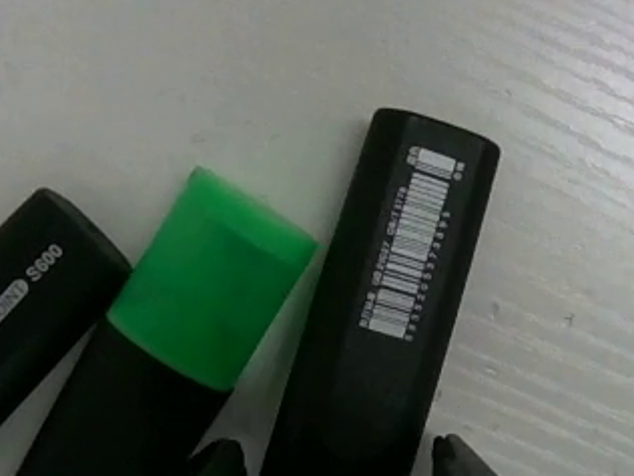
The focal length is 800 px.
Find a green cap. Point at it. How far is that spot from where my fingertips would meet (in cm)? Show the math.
Where the fingertips would meet: pixel (337, 454), depth ≈ 14.9 cm
Green cap: pixel (203, 296), depth ≈ 13.9 cm
Ahead = object depth - fingertip depth = 13.9 - 14.9 = -1.0 cm
Right of the fingertips ≈ -2.3 cm
Down from the fingertips ≈ -2.9 cm
Distance = √(ahead² + right² + down²) = √((-1.0)² + (-2.3)² + (-2.9)²) = 3.8 cm
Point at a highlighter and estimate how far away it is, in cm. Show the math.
Pixel: (394, 274)
Edges: (291, 375), (426, 416)
Size in the image = √((426 - 291)² + (416 - 375)²) = 141 px
Physical size ≈ 2.6 cm
Depth = focal length × physical size / size in the image = 800 × 2.6 / 141 = 14.8 cm
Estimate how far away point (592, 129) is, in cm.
14.7
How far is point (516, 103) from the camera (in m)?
0.15
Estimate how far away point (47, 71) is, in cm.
14.9
